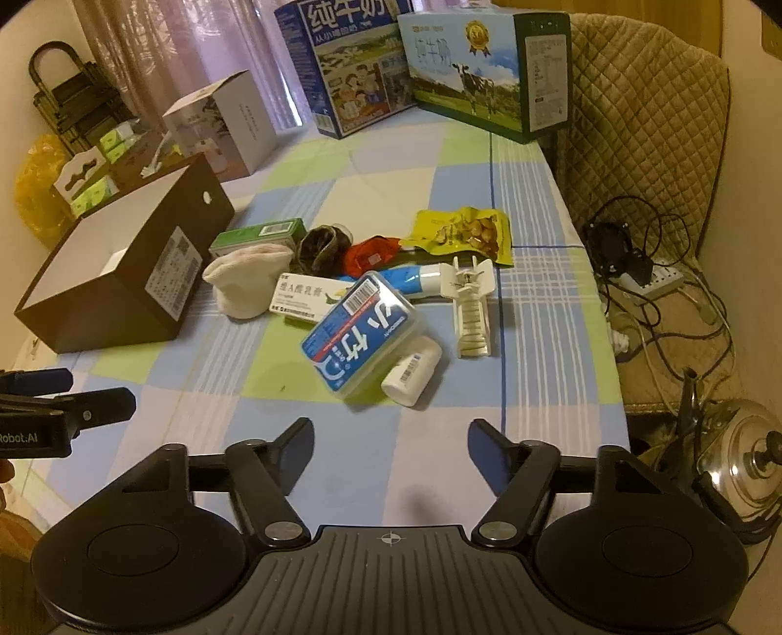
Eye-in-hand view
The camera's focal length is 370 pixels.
Q1. Where the open brown box at (122, 274) currently is, that's where the red wrapper at (369, 254) should go; what's the move in the camera's left/right, up/down and forward/back directions?
A1. 24.4 centimetres to the left, 1.5 centimetres down, 5.2 centimetres back

Q2. Would getting the quilted chair at (645, 98) to the white clip at (472, 303) involve moving it closer to the camera or farther from the camera?
A2. closer

Q3. does moving the white bottle at (411, 374) to the quilted chair at (645, 98) mean bringing it closer to the camera or farther from the camera?
A3. farther

Q4. Seen in the photo, is the white bottle at (411, 374) positioned left or right of the power strip at (655, 284)?
A4. left

